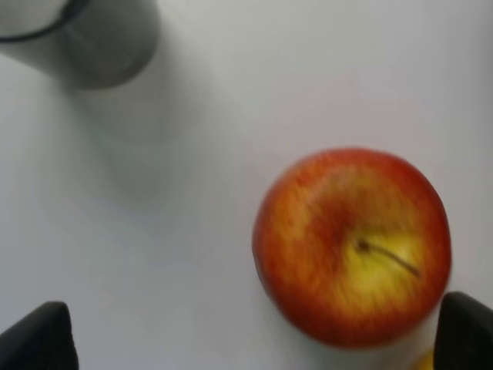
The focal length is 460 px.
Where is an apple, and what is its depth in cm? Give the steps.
Location: (352, 245)
Opposite edges: (351, 149), (351, 348)
Apparent size = 348 − 149 = 199 px
Actual size ≈ 7.1 cm
Depth = focal length × actual size ÷ apparent size = 460 × 7.1 ÷ 199 = 16.4 cm
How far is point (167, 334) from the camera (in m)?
0.231
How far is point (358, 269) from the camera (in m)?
0.164
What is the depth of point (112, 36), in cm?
17.8
